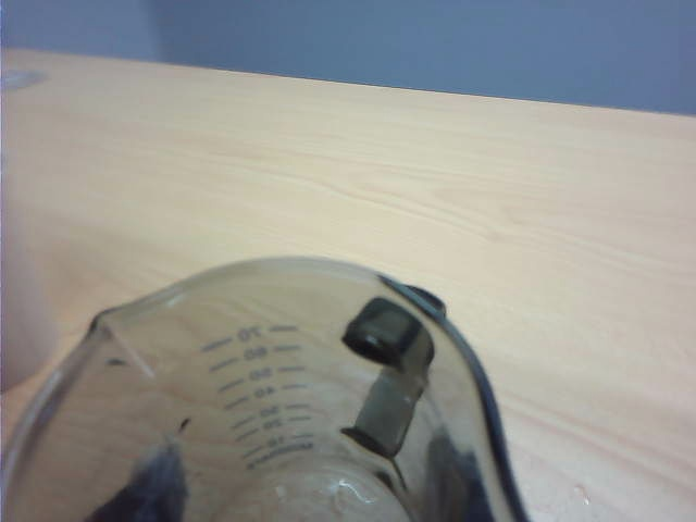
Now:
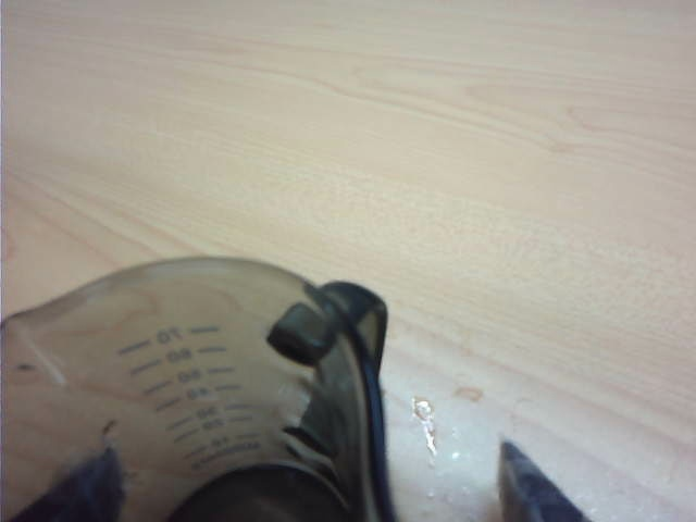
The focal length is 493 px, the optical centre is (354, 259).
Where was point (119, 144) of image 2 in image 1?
[177, 233]
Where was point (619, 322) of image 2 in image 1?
[525, 357]
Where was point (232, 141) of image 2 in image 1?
[262, 232]
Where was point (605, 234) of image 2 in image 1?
[522, 300]
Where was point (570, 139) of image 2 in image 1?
[505, 232]
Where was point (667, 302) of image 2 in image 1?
[557, 345]
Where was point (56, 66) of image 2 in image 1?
[116, 168]
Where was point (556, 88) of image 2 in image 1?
[498, 192]
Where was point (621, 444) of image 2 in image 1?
[519, 430]
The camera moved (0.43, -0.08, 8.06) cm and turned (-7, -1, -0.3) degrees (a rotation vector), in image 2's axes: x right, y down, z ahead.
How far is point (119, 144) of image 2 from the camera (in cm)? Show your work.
In image 1: (177, 233)
Lens distortion: small
Corrected for the turn = (177, 233) rotated by (7, 1, 0.3) degrees = (185, 171)
Shift in x = 185 - 119 = 66 px
Pixels from centre = 185 - 354 = -169 px
Depth = (focal length × move right - pixels from centre × move ahead) / shift = (493 × 0.43 - (-169) × 8.06) / 66 = (211.99 - (-1362.14)) / 66 = 1574.13 / 66 = 23.9 cm
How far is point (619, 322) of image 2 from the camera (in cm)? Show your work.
In image 1: (525, 357)
Lens distortion: small
Corrected for the turn = (525, 357) rotated by (7, 1, 0.3) degrees = (531, 297)
Shift in x = 531 - 619 = -88 px
Pixels from centre = 531 - 354 = 177 px
Depth = (focal length × move right - pixels from centre × move ahead) / shift = (493 × 0.43 - 177 × 8.06) / (-88) = (211.99 - 1426.62) / (-88) = -1214.63 / (-88) = 13.8 cm
